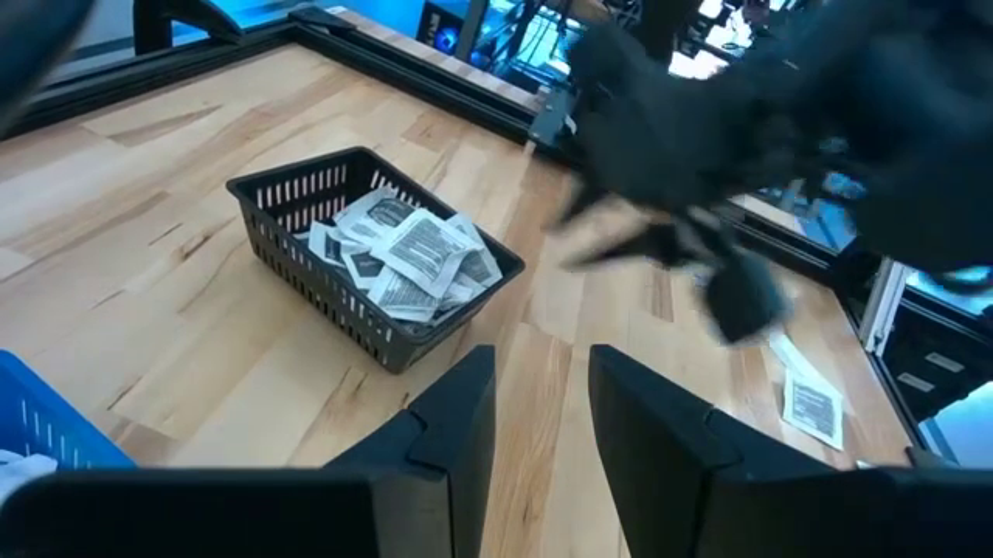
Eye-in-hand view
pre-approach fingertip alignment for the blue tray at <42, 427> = Left: 178 millimetres and down: 57 millimetres
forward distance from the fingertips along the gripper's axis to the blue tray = 57 millimetres
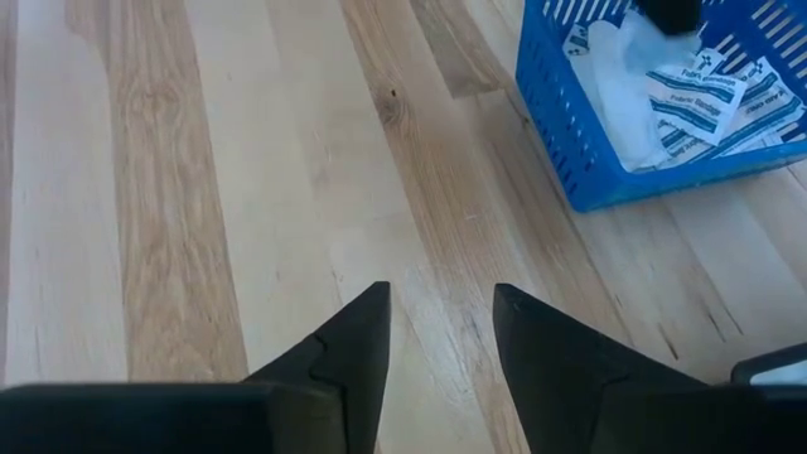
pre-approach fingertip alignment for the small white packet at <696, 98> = Right: 131 millimetres and up: 46 millimetres
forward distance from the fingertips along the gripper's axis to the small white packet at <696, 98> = 112 millimetres
